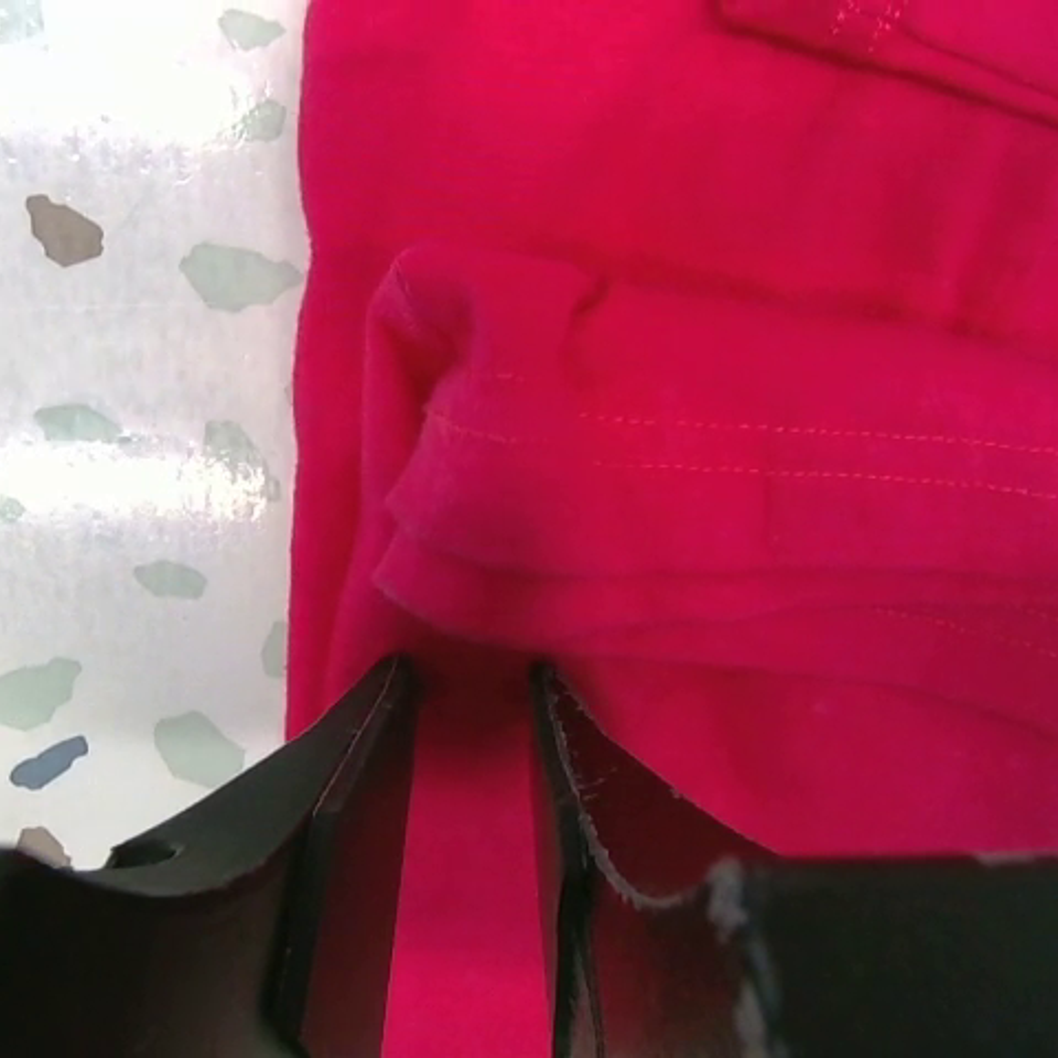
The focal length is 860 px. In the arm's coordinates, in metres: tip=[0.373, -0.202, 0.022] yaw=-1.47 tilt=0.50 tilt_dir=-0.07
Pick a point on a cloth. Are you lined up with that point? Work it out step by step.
Cloth: at (750, 342)
Going straight down, the gripper lands at: (469, 678)
Gap right in the picture ≈ 0.041 m
Gap up in the picture ≈ 0.058 m
Picture right, in the arm's axes = (cos(yaw), sin(yaw)) = (cos(-1.47), sin(-1.47)) = (0.101, -0.995)
Picture up, in the arm's axes = (-sin(yaw), cos(yaw)) = (0.995, 0.101)
Move = gap right · picture right + gap up · picture up = 0.041 · (0.101, -0.995) + 0.058 · (0.995, 0.101) = (0.062, -0.035) m
New position = tip + move = (0.373, -0.202) + (0.062, -0.035) = (0.435, -0.237) m
Length of the move = √(0.062² + (-0.035)²) = 0.071 m
Lined up (within 0.02 m)? 0.071 ≥ 0.02, so no
